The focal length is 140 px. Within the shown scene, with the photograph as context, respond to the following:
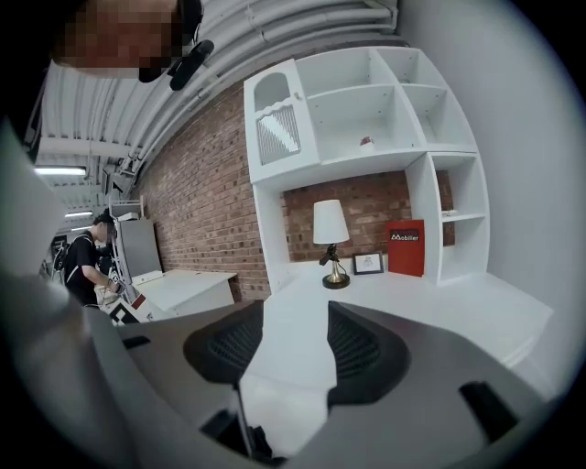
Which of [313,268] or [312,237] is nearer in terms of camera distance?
[313,268]

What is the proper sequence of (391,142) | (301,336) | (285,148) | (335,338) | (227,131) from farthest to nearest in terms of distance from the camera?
(227,131) → (391,142) → (285,148) → (301,336) → (335,338)

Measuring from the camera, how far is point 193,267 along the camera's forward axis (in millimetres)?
1317

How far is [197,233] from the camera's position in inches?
48.09

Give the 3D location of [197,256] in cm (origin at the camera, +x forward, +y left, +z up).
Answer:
(126.7, 103.3, -24.7)

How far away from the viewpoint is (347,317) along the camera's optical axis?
70mm

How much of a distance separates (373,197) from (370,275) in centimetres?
42.2

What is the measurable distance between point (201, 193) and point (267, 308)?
120.7 centimetres

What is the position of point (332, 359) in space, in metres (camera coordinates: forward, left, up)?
(0.249, -0.085, -0.291)

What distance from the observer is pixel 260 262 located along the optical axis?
1.00m

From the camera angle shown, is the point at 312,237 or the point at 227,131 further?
the point at 227,131

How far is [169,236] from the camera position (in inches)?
57.57

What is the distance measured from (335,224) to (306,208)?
329mm

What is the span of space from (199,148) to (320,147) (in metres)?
1.34

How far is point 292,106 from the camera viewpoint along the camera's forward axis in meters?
0.46

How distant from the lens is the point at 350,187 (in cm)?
73.6

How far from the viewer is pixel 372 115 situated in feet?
1.82

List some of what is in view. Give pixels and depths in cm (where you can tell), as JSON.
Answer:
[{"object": "desk", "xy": [429, 301]}, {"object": "red book", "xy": [406, 247], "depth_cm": 53.0}, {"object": "lamp", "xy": [331, 240], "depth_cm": 53.7}]
